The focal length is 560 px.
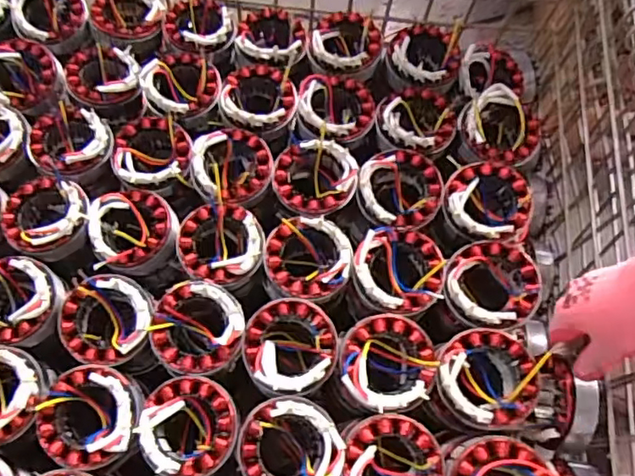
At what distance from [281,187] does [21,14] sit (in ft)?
1.238

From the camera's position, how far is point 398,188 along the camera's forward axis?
2.034 ft

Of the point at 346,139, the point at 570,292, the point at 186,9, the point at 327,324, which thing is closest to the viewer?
the point at 570,292

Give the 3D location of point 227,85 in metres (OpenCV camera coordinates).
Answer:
(-0.101, -0.172, 0.625)

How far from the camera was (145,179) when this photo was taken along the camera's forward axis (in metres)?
0.575

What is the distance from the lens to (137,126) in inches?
23.82

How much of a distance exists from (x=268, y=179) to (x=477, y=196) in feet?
0.728

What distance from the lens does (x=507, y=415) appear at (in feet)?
1.644

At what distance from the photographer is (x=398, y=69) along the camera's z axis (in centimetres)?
64.7

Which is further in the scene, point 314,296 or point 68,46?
point 68,46

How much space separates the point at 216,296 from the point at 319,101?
0.261m

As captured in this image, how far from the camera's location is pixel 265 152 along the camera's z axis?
59.7 cm

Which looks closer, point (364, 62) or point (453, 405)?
point (453, 405)

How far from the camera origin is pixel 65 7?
0.649 m

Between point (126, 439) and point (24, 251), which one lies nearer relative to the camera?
point (126, 439)

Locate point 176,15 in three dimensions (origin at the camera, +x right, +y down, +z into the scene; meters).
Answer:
(-0.173, -0.273, 0.678)

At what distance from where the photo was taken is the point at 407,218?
57.7 centimetres

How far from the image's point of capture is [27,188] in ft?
1.864

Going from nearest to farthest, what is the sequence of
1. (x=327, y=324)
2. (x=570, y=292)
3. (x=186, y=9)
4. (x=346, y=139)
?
(x=570, y=292) < (x=327, y=324) < (x=346, y=139) < (x=186, y=9)

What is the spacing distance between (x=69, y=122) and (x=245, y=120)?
0.197 m

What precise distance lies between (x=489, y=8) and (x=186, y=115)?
394 millimetres

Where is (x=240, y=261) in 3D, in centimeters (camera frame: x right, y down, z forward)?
(-7.5, 2.3, 54.2)

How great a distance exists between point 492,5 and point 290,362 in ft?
1.612
